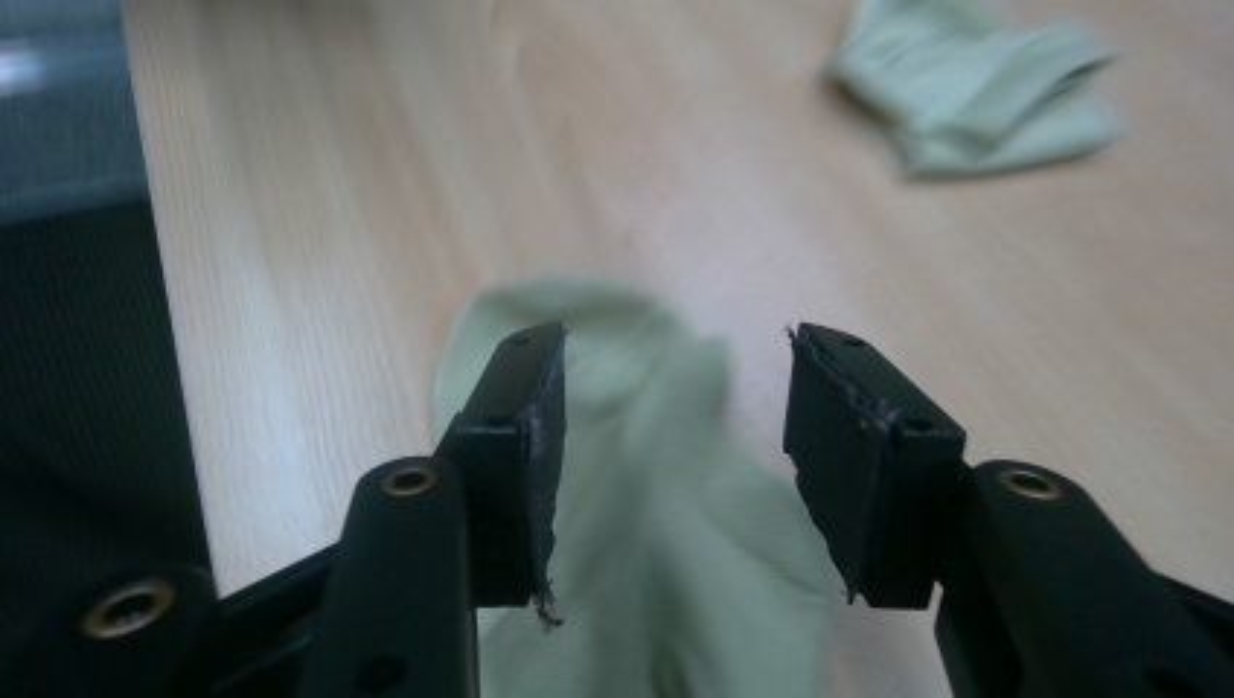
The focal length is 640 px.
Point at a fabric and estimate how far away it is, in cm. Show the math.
Position in the image: (970, 82)
Edge pixels: (845, 87), (1084, 87)
Apparent size = 1084 - 845 = 239 px
Actual size ≈ 8.7 cm
Depth = focal length × actual size / apparent size = 640 × 8.7 / 239 = 23.3 cm
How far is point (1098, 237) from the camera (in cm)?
21.6
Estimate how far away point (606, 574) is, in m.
0.149
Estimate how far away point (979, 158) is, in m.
0.218
